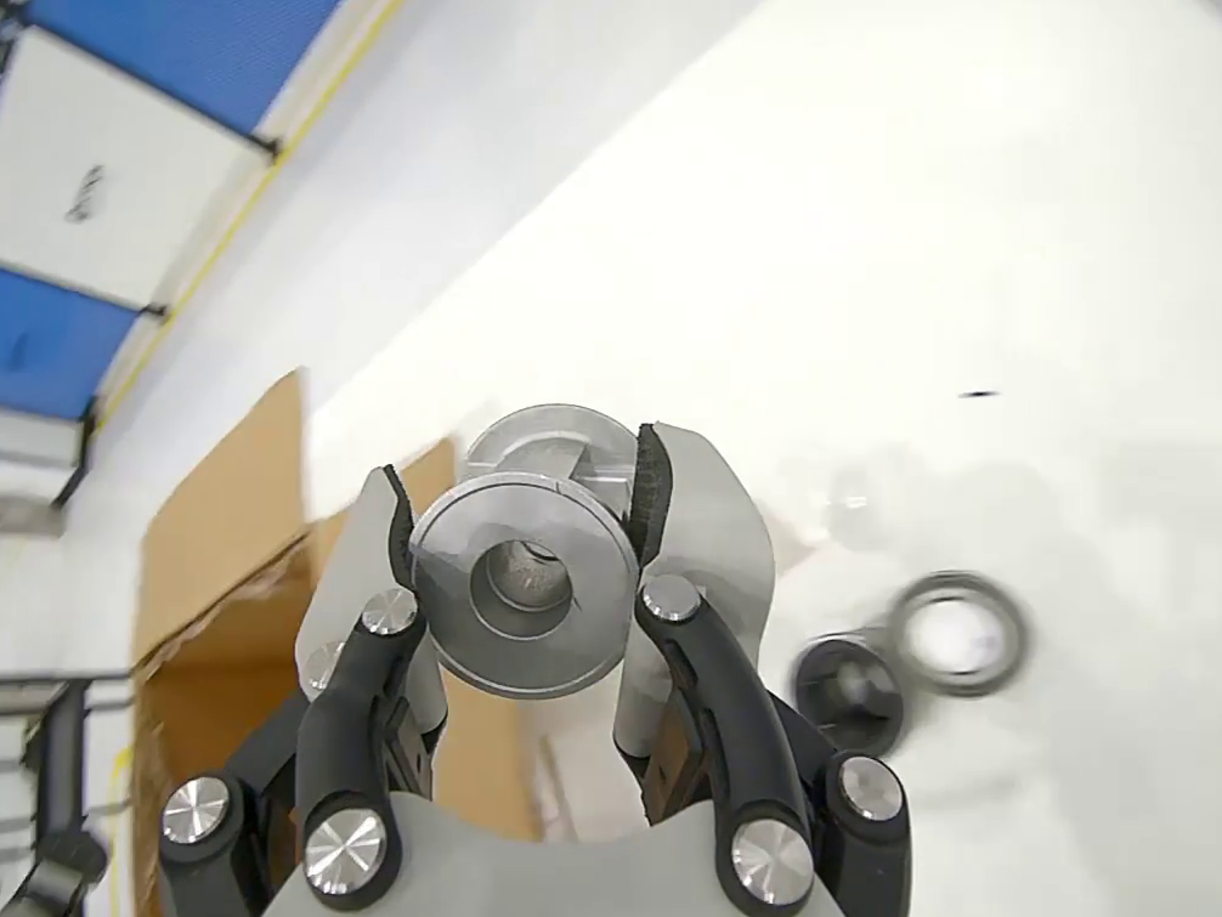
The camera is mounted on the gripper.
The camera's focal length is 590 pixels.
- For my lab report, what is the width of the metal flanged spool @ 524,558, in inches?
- Around 1.6 in, I'd say.
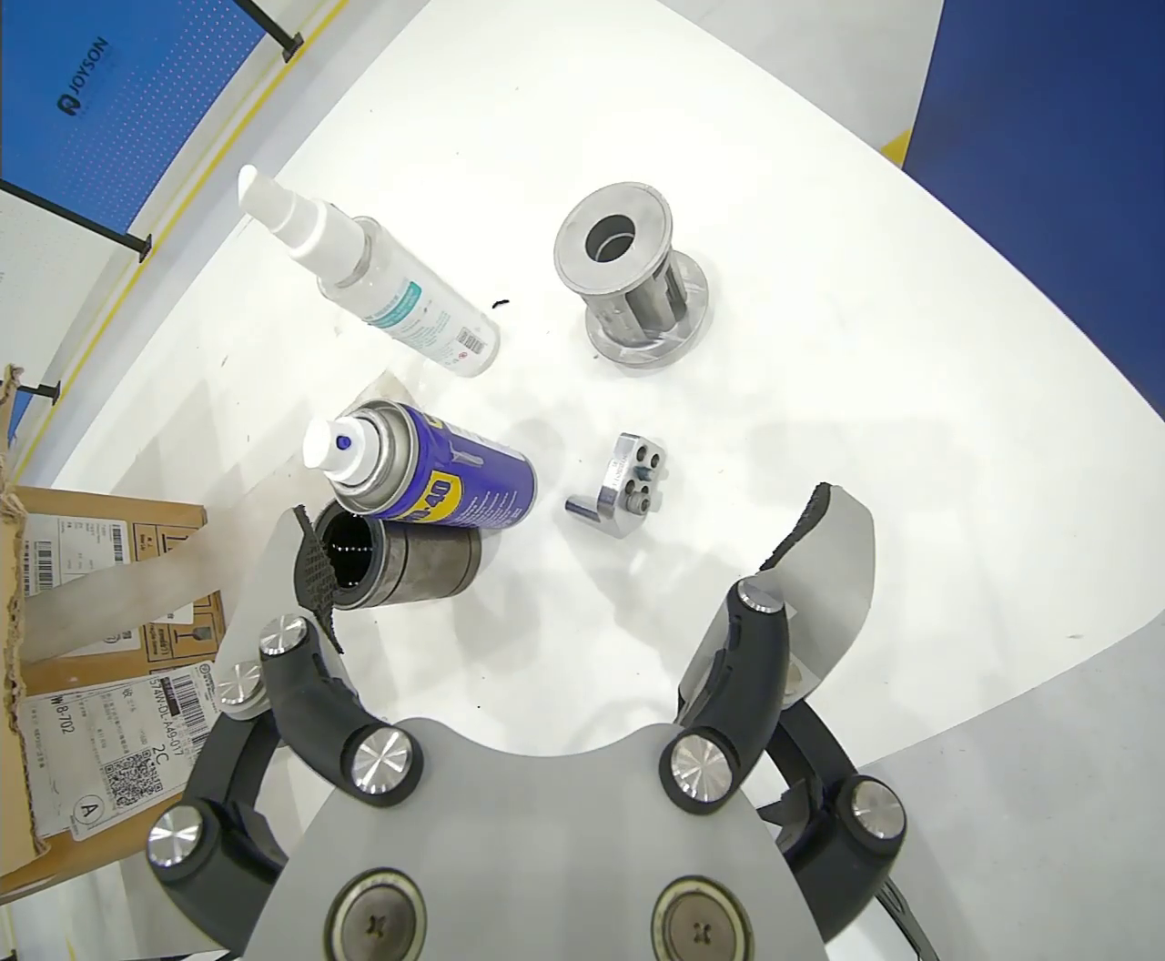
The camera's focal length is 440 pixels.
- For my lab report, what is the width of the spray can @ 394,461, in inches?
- Around 1.6 in, I'd say.
